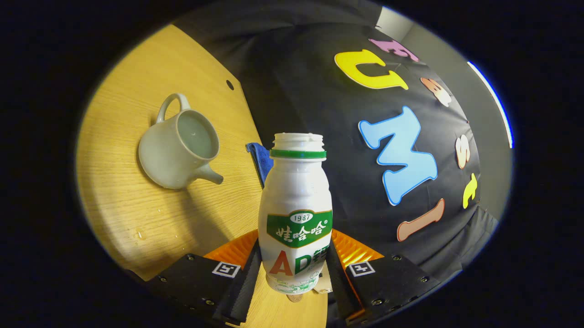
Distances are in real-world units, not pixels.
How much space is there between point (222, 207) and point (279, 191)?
0.162m

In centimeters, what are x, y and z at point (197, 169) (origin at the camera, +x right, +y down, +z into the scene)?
(-8.9, 0.1, 11.6)

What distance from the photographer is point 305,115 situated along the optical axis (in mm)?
506

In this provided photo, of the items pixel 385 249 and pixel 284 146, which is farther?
pixel 385 249

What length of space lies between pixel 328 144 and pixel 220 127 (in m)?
0.353

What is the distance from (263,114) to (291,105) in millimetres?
115

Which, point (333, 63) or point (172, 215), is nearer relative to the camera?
point (172, 215)

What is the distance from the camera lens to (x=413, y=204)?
1.423ft

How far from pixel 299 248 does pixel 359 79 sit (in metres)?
0.661

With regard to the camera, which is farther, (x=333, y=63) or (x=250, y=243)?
(x=333, y=63)

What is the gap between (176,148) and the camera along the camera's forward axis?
0.091 meters

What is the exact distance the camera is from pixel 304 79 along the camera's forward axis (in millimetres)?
480

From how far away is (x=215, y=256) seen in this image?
7.8 centimetres

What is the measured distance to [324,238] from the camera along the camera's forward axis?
97mm

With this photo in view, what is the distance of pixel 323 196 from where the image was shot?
3.77 inches

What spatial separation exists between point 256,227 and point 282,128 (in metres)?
0.403

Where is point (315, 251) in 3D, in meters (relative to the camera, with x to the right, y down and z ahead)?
(0.017, 0.072, 0.093)

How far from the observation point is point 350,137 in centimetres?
47.8

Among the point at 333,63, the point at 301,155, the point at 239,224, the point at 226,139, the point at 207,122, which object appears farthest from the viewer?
the point at 333,63

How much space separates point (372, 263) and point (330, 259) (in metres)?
0.039

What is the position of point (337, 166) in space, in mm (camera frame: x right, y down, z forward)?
(154, -7, 489)

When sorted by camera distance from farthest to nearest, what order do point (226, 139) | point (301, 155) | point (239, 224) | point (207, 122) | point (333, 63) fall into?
point (333, 63)
point (226, 139)
point (239, 224)
point (207, 122)
point (301, 155)

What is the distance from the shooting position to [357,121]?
18.49 inches
